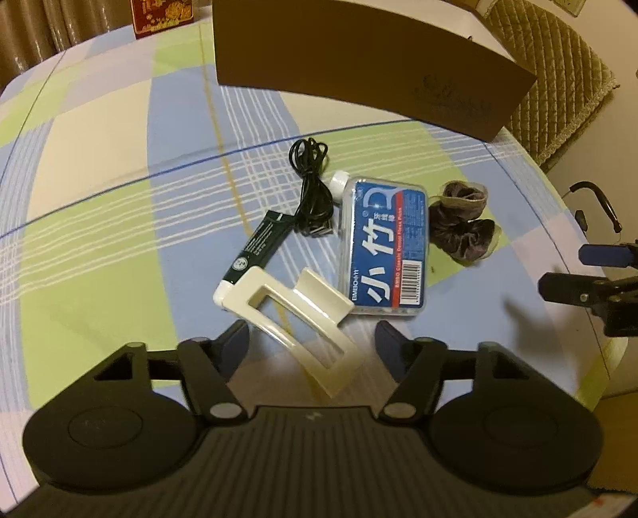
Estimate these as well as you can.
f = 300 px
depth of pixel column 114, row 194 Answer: about 210 millimetres
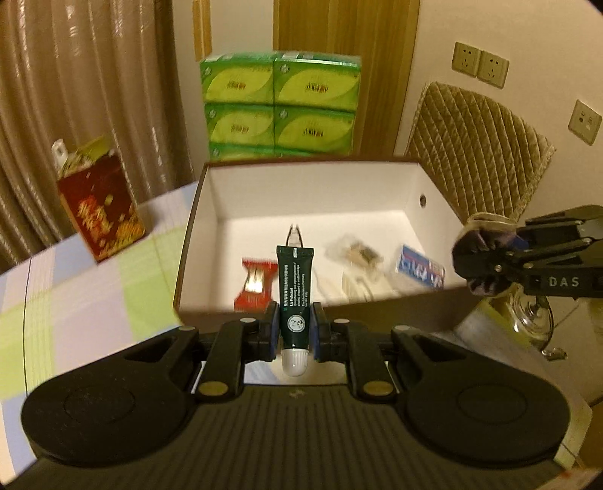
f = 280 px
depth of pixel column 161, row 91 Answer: about 1016 millimetres
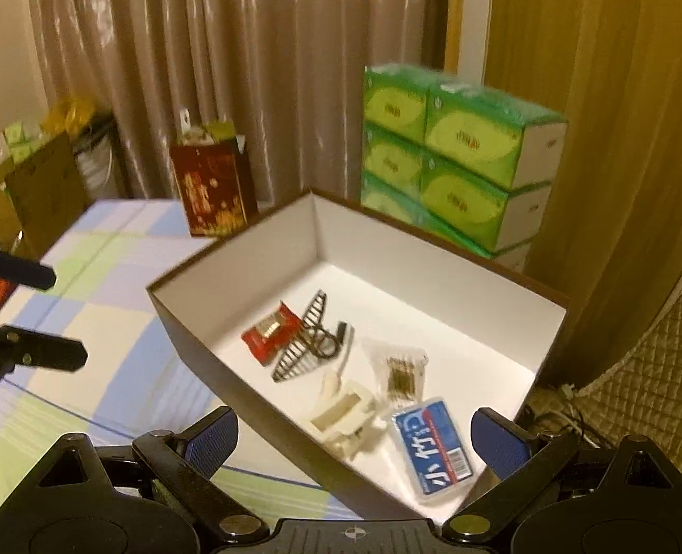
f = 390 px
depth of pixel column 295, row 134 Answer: about 1488 millimetres
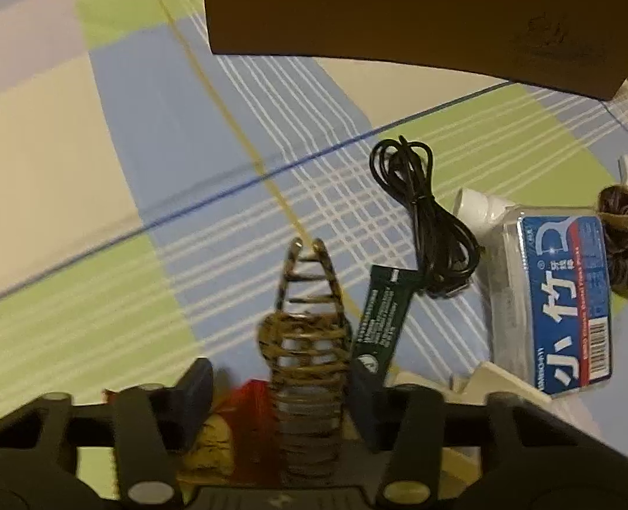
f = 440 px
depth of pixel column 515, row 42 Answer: about 262 millimetres
